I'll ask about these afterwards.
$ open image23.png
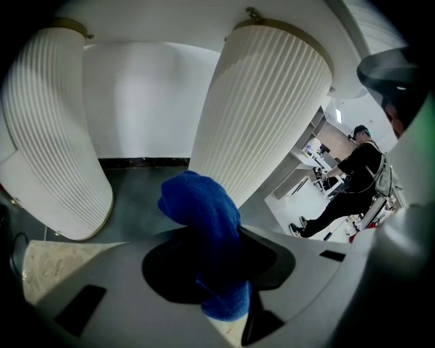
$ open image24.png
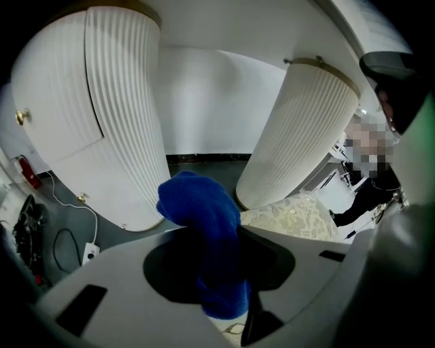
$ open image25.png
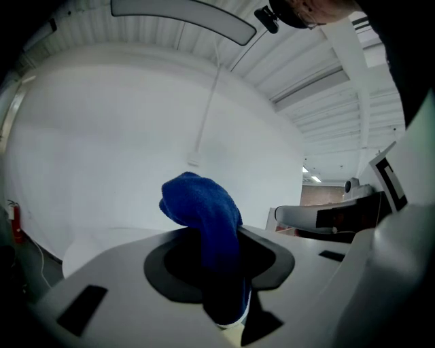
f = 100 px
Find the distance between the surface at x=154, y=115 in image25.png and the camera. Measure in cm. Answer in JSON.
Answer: {"value_cm": 65.4}
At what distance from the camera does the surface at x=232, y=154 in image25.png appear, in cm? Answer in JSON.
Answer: {"value_cm": 91.9}
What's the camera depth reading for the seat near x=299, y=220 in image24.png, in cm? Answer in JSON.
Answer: {"value_cm": 14.4}
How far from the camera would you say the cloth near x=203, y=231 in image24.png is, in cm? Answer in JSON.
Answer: {"value_cm": 7.6}
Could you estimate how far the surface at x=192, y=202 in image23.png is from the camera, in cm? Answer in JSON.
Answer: {"value_cm": 7.9}
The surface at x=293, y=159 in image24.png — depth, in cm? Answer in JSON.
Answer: {"value_cm": 31.5}
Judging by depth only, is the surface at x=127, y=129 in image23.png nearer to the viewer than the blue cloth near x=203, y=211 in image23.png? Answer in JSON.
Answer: {"value": false}
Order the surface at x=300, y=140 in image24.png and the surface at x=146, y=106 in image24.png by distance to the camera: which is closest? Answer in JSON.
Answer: {"value": "surface at x=146, y=106 in image24.png"}
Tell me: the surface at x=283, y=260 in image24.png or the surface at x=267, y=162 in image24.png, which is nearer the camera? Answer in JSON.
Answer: {"value": "surface at x=283, y=260 in image24.png"}
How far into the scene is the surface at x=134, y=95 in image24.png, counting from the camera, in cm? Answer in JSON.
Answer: {"value_cm": 14.4}
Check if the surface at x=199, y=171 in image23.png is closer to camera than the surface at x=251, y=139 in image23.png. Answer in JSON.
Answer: {"value": false}
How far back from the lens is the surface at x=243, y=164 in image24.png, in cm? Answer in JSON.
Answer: {"value_cm": 92.0}
